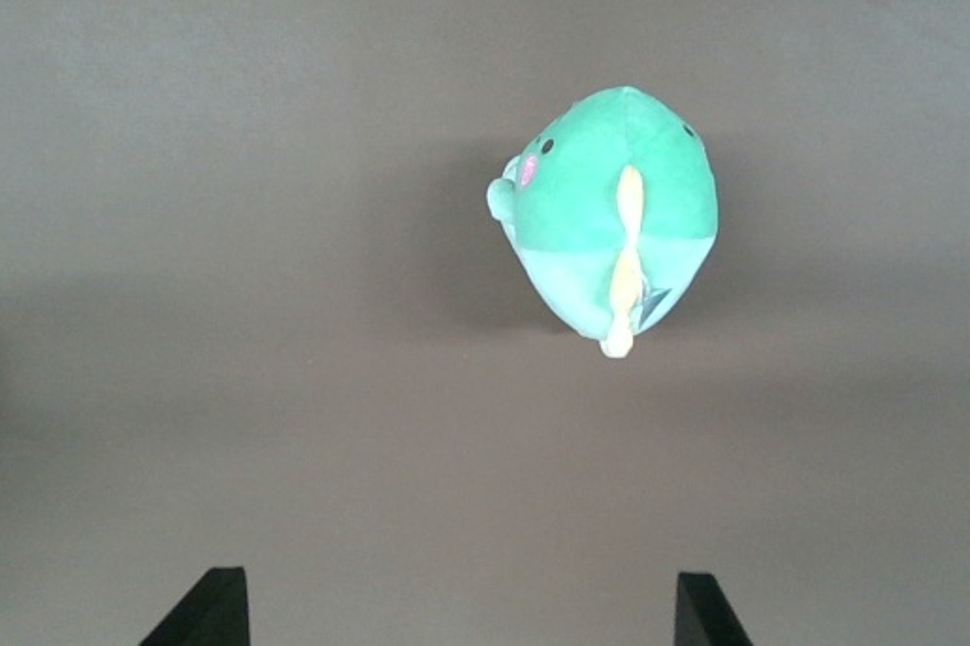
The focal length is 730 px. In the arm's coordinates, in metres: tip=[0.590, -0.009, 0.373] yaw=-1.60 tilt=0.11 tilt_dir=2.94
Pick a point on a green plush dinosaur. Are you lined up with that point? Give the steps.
Green plush dinosaur: pixel (607, 204)
Going straight down, the gripper lands at: (505, 294)
Offset right in the picture ≈ 0.052 m
Offset up in the picture ≈ 0.074 m
Picture right, in the arm's axes = (cos(yaw), sin(yaw)) = (cos(-1.60), sin(-1.60)) = (-0.029, -1.000)
Picture up, in the arm's axes = (-sin(yaw), cos(yaw)) = (1.000, -0.029)
Move = offset right · picture right + offset up · picture up = 0.052 · (-0.029, -1.000) + 0.074 · (1.000, -0.029) = (0.072, -0.054) m
Goal = tip + move = (0.590, -0.009) + (0.072, -0.054) = (0.662, -0.063) m
Distance to move = √(0.072² + (-0.054)²) = 0.090 m
Lined up (within 0.02 m)? 0.090 ≥ 0.02, so no
